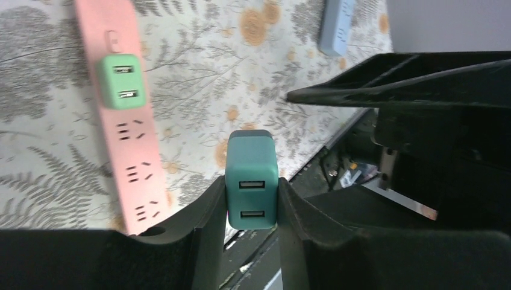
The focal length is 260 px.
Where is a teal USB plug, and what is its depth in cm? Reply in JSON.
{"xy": [250, 167], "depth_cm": 12.2}
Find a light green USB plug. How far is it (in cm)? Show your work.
Position in the image: (117, 69)
Endpoints: (115, 54), (126, 109)
Size in the image = sqrt((126 - 115)^2 + (109 - 54)^2) = 56 px
Physical size: about 3.9 cm
Depth = focal length * physical size / size in the image = 260 * 3.9 / 56 = 18.1 cm
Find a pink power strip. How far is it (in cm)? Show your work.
Position in the image: (107, 17)
Endpoints: (101, 118), (150, 107)
Size in the image = sqrt((150 - 101)^2 + (118 - 107)^2) = 50 px
Physical size: about 4.3 cm
Depth = focal length * physical size / size in the image = 260 * 4.3 / 50 = 22.4 cm
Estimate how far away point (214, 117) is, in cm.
32.9
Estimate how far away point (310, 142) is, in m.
0.455
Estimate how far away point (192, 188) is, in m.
0.323
